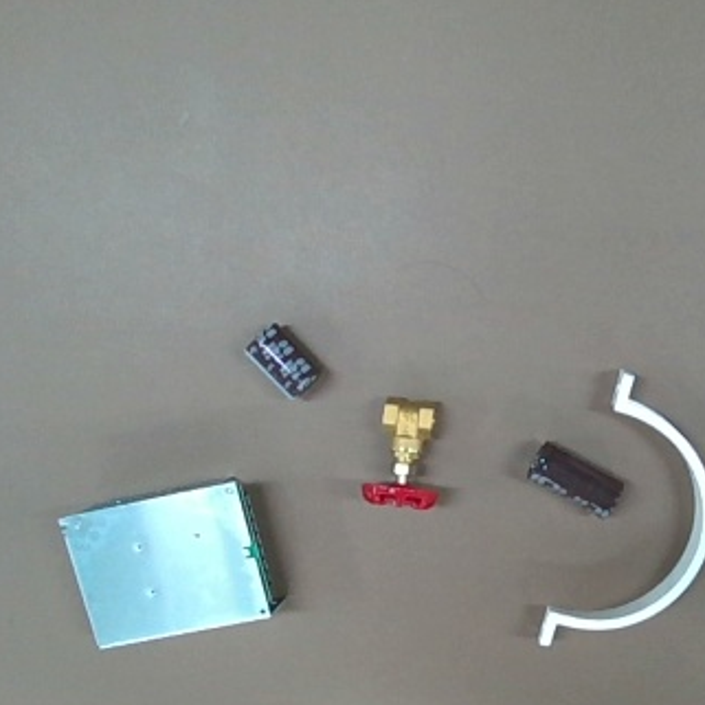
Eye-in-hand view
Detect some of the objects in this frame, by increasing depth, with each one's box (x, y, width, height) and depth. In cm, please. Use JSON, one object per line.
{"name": "brass valve", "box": [382, 398, 55, 87], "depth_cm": 57.6}
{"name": "silver metal box", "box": [59, 479, 222, 169], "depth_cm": 58.3}

